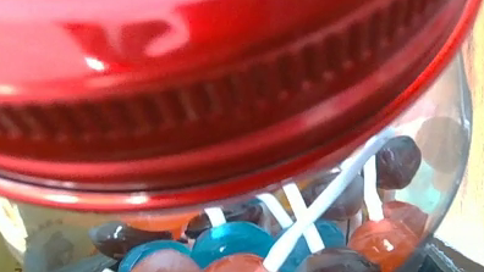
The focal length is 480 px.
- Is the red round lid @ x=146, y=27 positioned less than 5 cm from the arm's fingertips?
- no
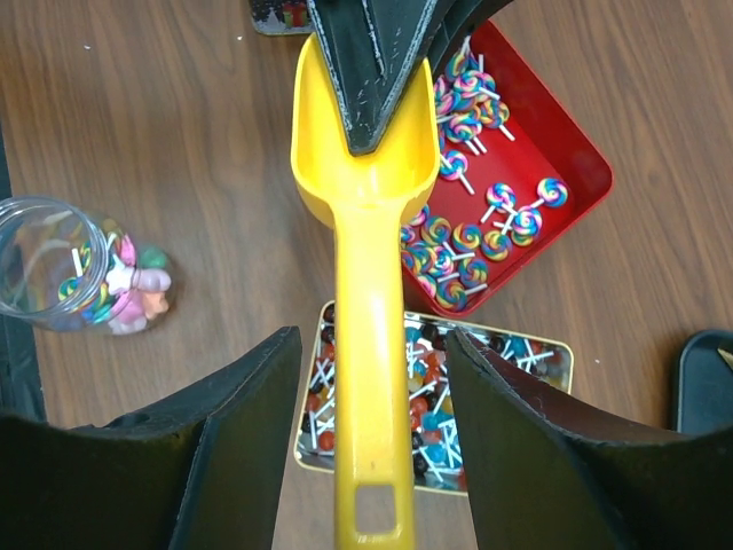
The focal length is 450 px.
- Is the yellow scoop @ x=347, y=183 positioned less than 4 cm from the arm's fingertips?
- no
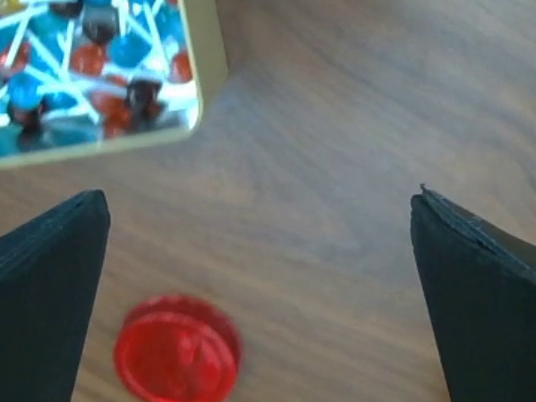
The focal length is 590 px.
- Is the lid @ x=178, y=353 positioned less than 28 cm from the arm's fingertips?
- yes
